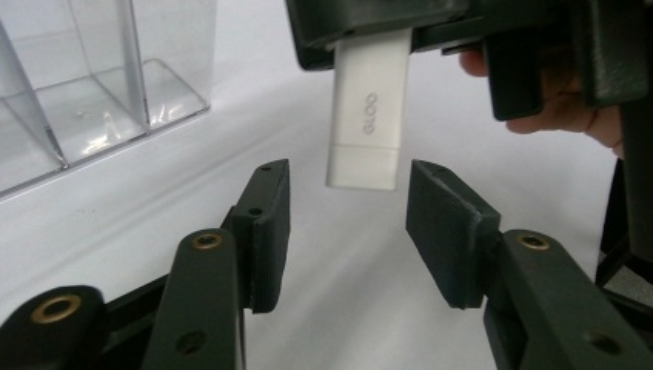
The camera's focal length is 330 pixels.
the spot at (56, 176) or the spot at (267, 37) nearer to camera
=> spot at (56, 176)
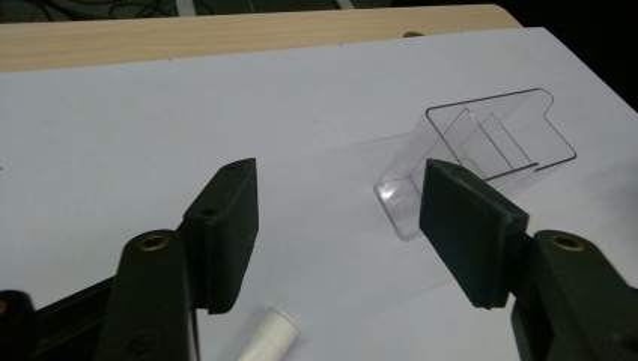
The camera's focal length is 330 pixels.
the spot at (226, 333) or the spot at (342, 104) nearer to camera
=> spot at (226, 333)
